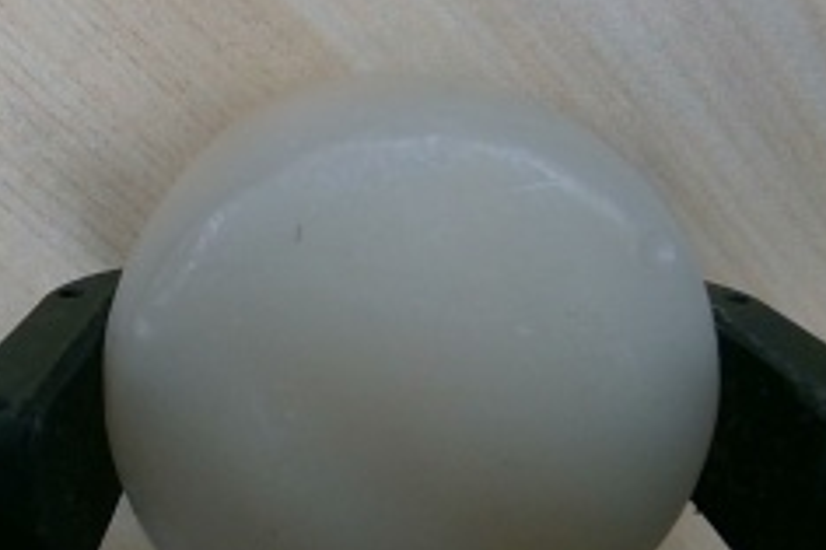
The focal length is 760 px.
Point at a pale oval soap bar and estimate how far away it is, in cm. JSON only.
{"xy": [411, 355], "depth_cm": 7.3}
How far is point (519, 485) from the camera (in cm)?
7.7
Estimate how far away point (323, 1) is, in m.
0.107
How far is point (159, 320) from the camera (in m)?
0.075
